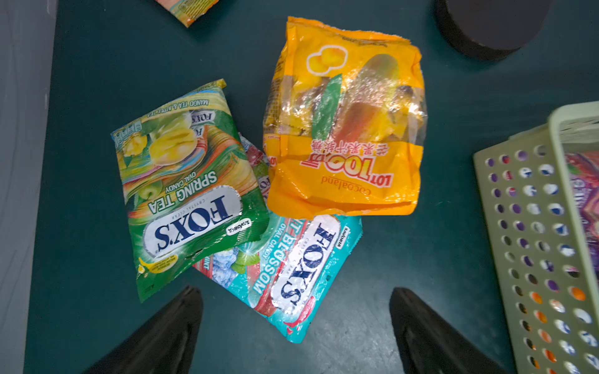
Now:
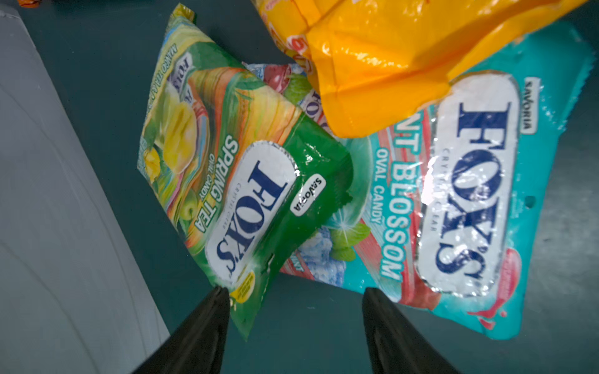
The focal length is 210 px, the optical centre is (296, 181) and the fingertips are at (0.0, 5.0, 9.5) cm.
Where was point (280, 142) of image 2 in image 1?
[240, 194]
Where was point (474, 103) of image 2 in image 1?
[324, 225]
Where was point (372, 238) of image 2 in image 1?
[258, 265]
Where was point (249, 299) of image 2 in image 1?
[164, 272]
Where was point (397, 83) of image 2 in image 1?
[301, 202]
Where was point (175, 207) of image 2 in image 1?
[137, 184]
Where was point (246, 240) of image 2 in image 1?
[187, 233]
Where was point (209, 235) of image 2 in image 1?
[157, 217]
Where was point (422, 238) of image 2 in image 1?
[281, 275]
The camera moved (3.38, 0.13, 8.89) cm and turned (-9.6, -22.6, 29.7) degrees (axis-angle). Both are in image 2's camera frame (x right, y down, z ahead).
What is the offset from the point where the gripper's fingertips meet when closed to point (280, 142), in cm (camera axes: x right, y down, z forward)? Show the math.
Match in image 1: (240, 194)
Lens distortion: small
Corrected for the turn = (240, 194) rotated by (9.6, 22.6, -29.7) degrees = (325, 164)
Disparity in x = 325 - 280 = 45 px
Pixels from centre = 325 - 296 = 29 px
Depth = (focal length · move right - pixels from centre · move ahead) / disparity = (210 · 3.38 - 29 · 8.89) / 45 = (709.8 - 257.81) / 45 = 451.99 / 45 = 10.0 cm
Right of the camera ≈ -0.7 cm
Down from the camera ≈ -1.7 cm
From the fingertips = (right, down, depth) - fingertips = (-0.7, -1.7, 10.0) - (0.0, 5.0, 9.5) = (-0.7, -6.7, 0.5) cm
Between the fingers? no
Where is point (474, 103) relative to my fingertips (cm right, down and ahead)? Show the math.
Match in image 1: (324, 225)
Lens distortion: small
Corrected for the turn = (324, 225) rotated by (9.6, 22.6, -29.7) degrees = (426, 149)
Disparity in x = 426 - 474 = -48 px
Pixels from centre = 426 - 296 = 130 px
Depth = (focal length · move right - pixels from centre · move ahead) / disparity = (210 · 3.38 - 130 · 8.89) / (-48) = (709.8 - 1155.7) / (-48) = -445.9 / (-48) = 9.3 cm
Right of the camera ≈ 7.9 cm
Down from the camera ≈ -3.3 cm
From the fingertips = (right, down, depth) - fingertips = (7.9, -3.3, 9.3) - (0.0, 5.0, 9.5) = (7.9, -8.3, -0.2) cm
Between the fingers? no
